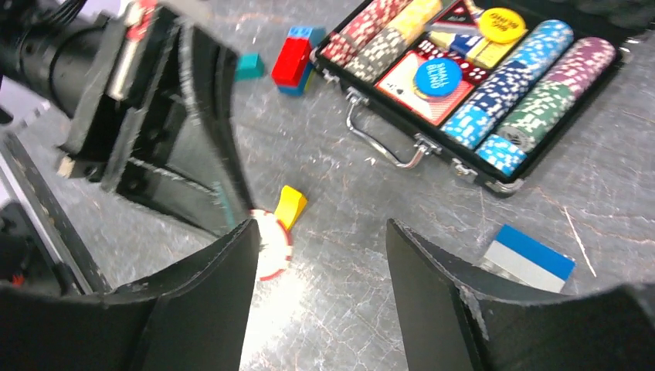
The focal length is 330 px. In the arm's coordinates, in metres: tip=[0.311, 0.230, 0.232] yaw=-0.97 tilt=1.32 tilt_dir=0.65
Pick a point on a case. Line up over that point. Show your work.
Case: pixel (590, 25)
Where the gripper would land: (371, 289)
Error right in the image ≈ 0.257 m
Error up in the image ≈ 0.259 m
Image right, in the arm's axes = (cos(yaw), sin(yaw)) = (cos(-0.97), sin(-0.97)) = (0.565, -0.825)
Image up, in the arm's axes = (-sin(yaw), cos(yaw)) = (0.825, 0.565)
Move = error right × image right + error up × image up = 0.257 × (0.565, -0.825) + 0.259 × (0.825, 0.565) = (0.359, -0.066) m
Goal = tip + move = (0.311, 0.230) + (0.359, -0.066) = (0.670, 0.164) m
Distance to move = √(0.359² + (-0.066)²) = 0.365 m
Already lined up (within 0.02 m)? 0.365 ≥ 0.02, so no
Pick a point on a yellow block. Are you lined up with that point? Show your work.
Yellow block: pixel (292, 204)
Where the gripper would land: (371, 289)
Error right in the image ≈ -0.082 m
Error up in the image ≈ 0.094 m
Image right, in the arm's axes = (cos(yaw), sin(yaw)) = (cos(-0.97), sin(-0.97)) = (0.565, -0.825)
Image up, in the arm's axes = (-sin(yaw), cos(yaw)) = (0.825, 0.565)
Move = error right × image right + error up × image up = -0.082 × (0.565, -0.825) + 0.094 × (0.825, 0.565) = (0.031, 0.121) m
Goal = tip + move = (0.311, 0.230) + (0.031, 0.121) = (0.342, 0.351) m
Distance to move = √(0.031² + 0.121²) = 0.125 m
Lined up (within 0.02 m)? 0.125 ≥ 0.02, so no
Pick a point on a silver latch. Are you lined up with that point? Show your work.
Silver latch: pixel (465, 173)
Where the gripper would land: (371, 289)
Error right in the image ≈ 0.104 m
Error up in the image ≈ 0.104 m
Image right, in the arm's axes = (cos(yaw), sin(yaw)) = (cos(-0.97), sin(-0.97)) = (0.565, -0.825)
Image up, in the arm's axes = (-sin(yaw), cos(yaw)) = (0.825, 0.565)
Move = error right × image right + error up × image up = 0.104 × (0.565, -0.825) + 0.104 × (0.825, 0.565) = (0.145, -0.027) m
Goal = tip + move = (0.311, 0.230) + (0.145, -0.027) = (0.456, 0.203) m
Distance to move = √(0.145² + (-0.027)²) = 0.147 m
Lined up (within 0.02 m)? 0.147 ≥ 0.02, so no
